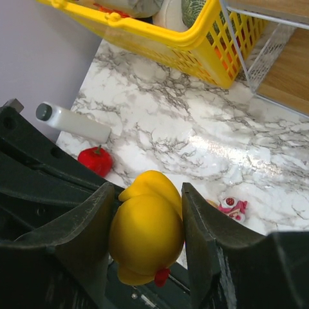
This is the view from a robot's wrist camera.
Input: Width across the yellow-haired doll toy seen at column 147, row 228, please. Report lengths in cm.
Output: About 3.6 cm across.
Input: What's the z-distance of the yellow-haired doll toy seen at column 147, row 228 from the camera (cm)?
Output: 11.5 cm.
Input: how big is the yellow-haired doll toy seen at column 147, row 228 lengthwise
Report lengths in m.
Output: Somewhere around 0.062 m.
